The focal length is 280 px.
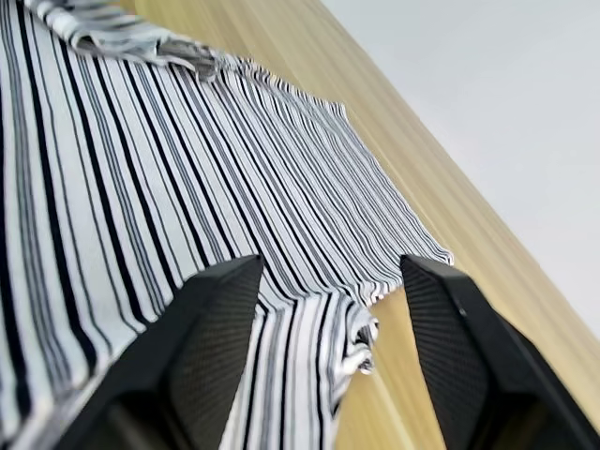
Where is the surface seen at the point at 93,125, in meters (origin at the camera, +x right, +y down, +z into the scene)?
(-0.139, -0.076, 0.186)

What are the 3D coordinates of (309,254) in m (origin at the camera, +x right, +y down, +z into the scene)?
(0.003, 0.012, 0.243)

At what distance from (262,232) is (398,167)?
357mm

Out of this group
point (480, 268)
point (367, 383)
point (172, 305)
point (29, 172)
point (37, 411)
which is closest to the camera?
point (172, 305)

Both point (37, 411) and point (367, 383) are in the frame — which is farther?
point (367, 383)

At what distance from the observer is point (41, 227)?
140 mm

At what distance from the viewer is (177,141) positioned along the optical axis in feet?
0.738

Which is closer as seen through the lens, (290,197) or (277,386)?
(277,386)

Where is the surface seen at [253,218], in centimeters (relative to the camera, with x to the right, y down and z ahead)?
(-4.2, -1.7, 22.6)

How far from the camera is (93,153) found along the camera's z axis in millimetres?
175

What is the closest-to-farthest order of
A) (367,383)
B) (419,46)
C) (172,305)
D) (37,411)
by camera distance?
(172,305) < (37,411) < (367,383) < (419,46)

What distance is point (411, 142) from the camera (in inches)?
23.20

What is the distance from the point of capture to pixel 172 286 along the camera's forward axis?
0.160 meters

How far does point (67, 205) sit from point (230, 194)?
0.334 feet

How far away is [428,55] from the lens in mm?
681

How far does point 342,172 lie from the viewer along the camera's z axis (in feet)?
1.219

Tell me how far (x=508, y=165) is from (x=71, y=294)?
736mm

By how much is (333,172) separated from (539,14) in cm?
57.9

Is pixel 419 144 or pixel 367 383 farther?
pixel 419 144

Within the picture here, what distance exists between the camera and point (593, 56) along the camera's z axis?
1.606 feet

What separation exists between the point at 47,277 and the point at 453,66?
80.7 cm

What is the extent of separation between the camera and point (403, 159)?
20.67 inches

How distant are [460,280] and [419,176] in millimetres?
495
